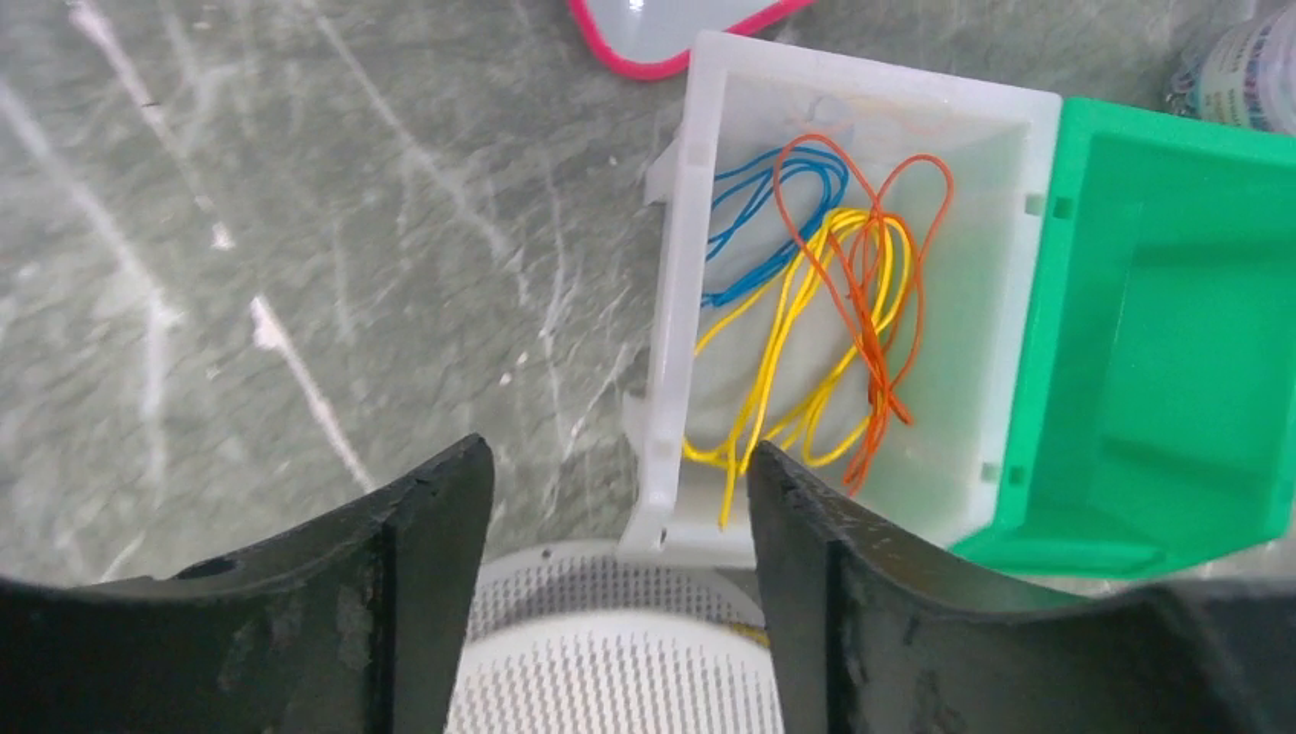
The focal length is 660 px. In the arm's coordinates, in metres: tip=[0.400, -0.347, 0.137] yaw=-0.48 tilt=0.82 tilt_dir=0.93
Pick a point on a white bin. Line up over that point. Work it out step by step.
White bin: pixel (688, 230)
Where the gripper would land: (582, 387)
Offset right in the picture: about 0.025 m
Offset up in the picture: about 0.055 m
Picture right, in the arm's axes = (cos(yaw), sin(yaw)) = (cos(-0.48), sin(-0.48)) = (0.887, -0.462)
Picture up, in the arm's axes = (-sin(yaw), cos(yaw)) = (0.462, 0.887)
Move = offset right * picture right + offset up * picture up = 0.025 * (0.887, -0.462) + 0.055 * (0.462, 0.887) = (0.048, 0.037) m
New position = tip + move = (0.400, -0.347) + (0.048, 0.037) = (0.448, -0.310) m
Length of the move = sqrt(0.048^2 + 0.037^2) = 0.061 m
Lined up to begin with (within 0.02 m)? 0.061 >= 0.02, so no
